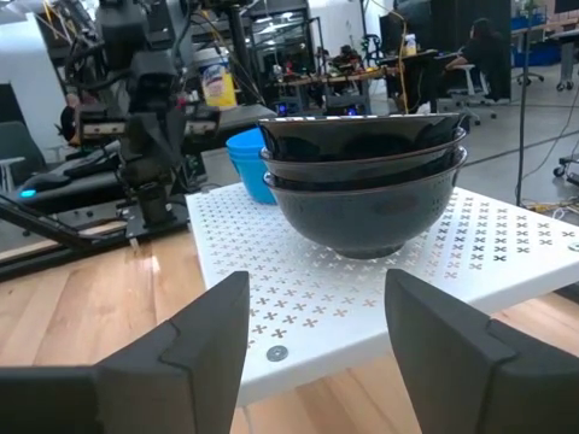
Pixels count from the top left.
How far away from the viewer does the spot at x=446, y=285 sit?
approx. 20 centimetres
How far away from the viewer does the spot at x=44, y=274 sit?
approx. 67 centimetres
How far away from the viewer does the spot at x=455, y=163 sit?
approx. 20 centimetres
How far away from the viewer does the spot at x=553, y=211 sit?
approx. 233 centimetres
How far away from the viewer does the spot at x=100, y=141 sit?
approx. 49 centimetres
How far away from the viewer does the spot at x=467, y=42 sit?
approx. 355 centimetres
